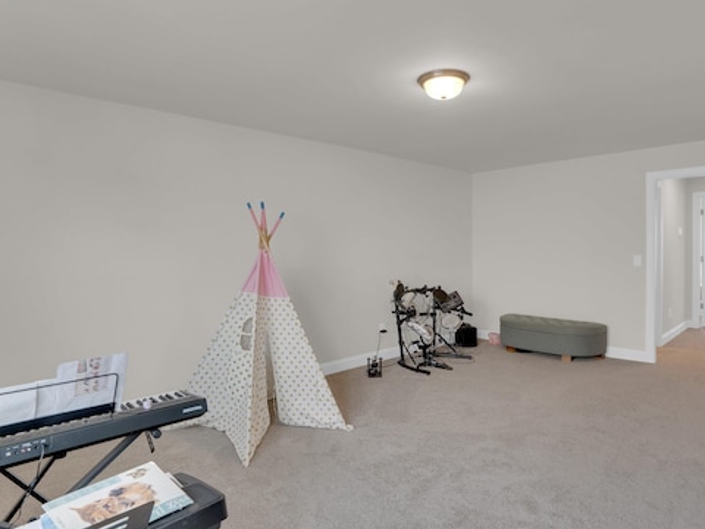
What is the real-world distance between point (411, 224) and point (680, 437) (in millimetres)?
3425

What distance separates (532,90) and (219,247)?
9.02 feet

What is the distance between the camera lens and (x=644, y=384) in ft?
13.6

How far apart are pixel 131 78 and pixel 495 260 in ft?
15.7

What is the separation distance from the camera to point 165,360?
367 cm

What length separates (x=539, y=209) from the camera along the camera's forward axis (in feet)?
18.6

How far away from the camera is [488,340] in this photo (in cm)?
618

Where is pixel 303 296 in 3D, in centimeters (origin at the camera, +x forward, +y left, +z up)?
(448, 47, -31)

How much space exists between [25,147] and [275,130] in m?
1.84

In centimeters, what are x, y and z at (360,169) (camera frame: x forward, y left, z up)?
(499, -10, 105)

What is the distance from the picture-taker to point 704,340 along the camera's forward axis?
598 cm

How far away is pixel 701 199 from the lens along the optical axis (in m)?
6.72

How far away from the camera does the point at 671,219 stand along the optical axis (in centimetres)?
610

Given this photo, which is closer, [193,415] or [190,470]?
[193,415]

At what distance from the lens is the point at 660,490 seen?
235 cm

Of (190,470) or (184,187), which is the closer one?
(190,470)

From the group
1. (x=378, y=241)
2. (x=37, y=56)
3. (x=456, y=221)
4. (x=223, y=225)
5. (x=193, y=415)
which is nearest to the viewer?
(x=193, y=415)

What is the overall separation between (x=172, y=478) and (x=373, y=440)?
75.1 inches

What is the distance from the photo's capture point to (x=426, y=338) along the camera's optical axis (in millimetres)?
4976

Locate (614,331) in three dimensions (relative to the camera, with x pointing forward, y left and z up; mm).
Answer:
(5116, -3071, -781)

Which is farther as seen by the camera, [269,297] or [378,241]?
[378,241]

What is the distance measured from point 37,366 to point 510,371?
4.08 meters

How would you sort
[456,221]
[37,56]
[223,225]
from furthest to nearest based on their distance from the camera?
[456,221]
[223,225]
[37,56]
